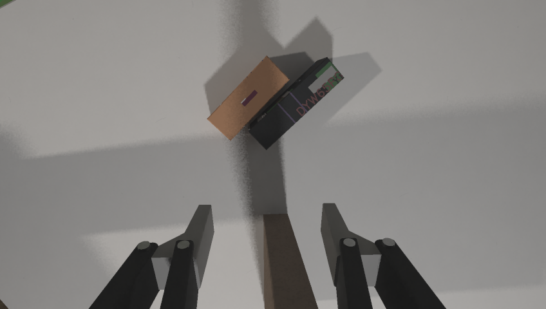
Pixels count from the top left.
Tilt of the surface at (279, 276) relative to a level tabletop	90°
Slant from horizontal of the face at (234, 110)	0°
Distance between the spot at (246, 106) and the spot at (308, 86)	5.5 cm
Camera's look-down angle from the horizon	76°
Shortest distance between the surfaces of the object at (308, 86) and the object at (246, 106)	0.5 cm
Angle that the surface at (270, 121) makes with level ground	0°
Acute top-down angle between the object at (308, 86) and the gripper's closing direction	42°
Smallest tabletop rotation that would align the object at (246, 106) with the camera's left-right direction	45°
